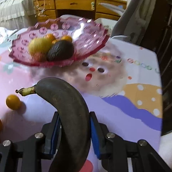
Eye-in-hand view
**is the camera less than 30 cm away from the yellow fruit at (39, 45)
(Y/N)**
Y.

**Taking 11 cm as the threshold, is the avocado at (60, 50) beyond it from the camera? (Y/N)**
Y.

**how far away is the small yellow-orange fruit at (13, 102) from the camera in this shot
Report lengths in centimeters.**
18.2 cm.

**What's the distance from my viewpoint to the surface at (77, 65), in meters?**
0.278 m.

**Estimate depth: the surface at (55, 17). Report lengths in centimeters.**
113.0 cm.

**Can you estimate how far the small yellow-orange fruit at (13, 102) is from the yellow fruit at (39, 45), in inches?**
5.6 in.

